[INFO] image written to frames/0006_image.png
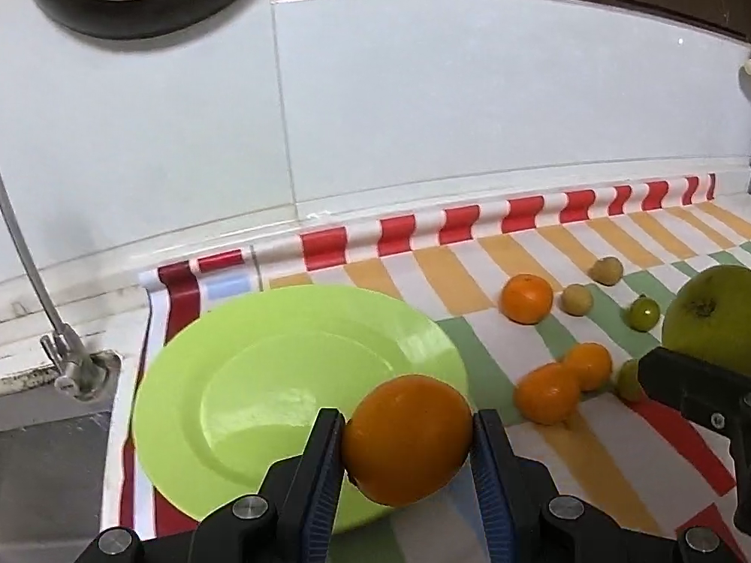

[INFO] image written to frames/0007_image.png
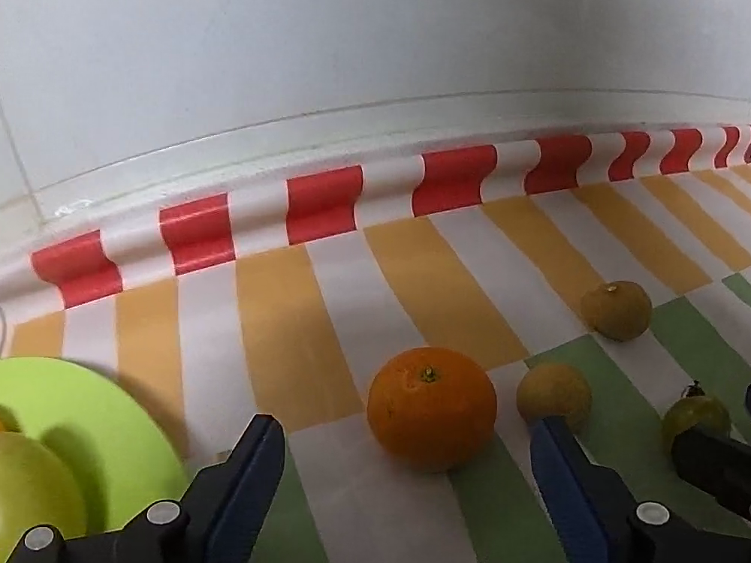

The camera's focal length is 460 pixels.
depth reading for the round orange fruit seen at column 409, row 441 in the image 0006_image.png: 10.1 centimeters
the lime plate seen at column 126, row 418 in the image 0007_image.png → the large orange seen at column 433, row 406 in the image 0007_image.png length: 10.8 centimeters
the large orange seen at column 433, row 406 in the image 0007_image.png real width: 4.2 centimeters
